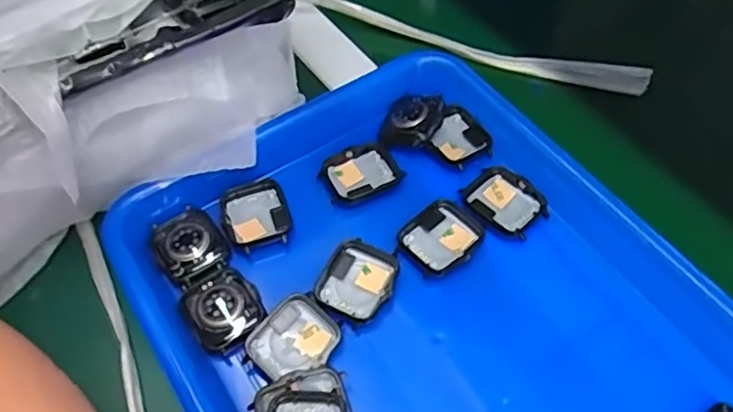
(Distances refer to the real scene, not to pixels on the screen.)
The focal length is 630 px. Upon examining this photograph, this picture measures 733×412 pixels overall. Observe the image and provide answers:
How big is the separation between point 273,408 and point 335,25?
0.32 metres

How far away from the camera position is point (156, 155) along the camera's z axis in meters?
0.36

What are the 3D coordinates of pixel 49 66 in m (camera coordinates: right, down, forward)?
(-0.145, -0.064, 0.287)

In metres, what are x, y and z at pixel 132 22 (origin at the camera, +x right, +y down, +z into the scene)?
(-0.111, -0.087, 0.298)

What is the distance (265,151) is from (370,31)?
189 mm

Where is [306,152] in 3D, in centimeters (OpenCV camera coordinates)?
(-3.8, -3.4, 40.1)

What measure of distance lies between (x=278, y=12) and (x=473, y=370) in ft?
0.69

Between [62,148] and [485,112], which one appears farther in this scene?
[485,112]

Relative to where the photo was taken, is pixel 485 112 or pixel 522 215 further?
pixel 485 112

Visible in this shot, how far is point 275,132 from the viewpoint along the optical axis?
0.39m

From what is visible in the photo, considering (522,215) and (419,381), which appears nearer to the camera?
(419,381)

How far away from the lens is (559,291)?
348 millimetres

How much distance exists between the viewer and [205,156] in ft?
1.25

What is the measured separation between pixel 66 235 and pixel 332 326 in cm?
17.1

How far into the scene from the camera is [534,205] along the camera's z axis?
371mm

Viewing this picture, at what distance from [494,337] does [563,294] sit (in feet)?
0.16

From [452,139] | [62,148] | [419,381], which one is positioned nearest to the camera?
[62,148]

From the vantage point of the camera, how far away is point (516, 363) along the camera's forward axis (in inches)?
12.99

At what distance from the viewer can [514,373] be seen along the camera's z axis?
32.7 centimetres

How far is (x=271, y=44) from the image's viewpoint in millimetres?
376

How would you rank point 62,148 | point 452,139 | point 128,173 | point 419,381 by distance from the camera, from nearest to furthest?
point 62,148
point 419,381
point 128,173
point 452,139

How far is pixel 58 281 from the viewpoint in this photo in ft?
1.22

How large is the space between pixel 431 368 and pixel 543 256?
0.09 m
